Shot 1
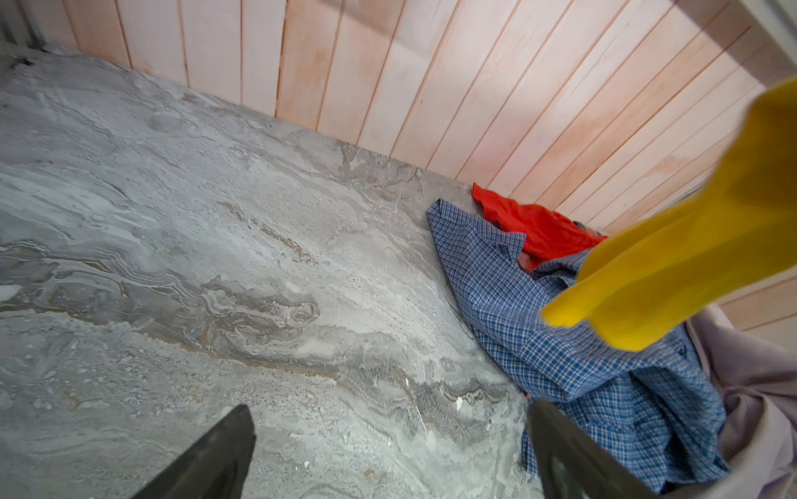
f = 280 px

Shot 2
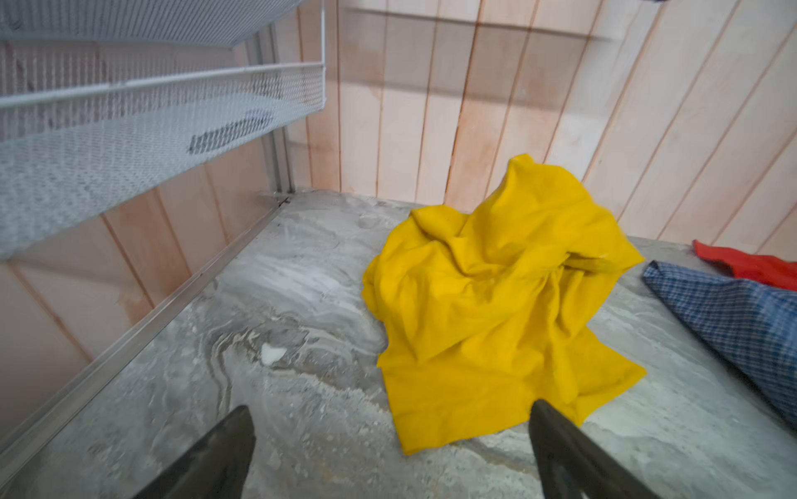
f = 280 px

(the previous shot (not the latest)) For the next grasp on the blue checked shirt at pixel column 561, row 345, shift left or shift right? right
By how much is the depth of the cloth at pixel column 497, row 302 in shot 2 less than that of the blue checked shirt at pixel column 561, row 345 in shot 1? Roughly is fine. 7 cm
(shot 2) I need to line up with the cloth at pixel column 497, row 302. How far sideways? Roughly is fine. 7 cm to the right
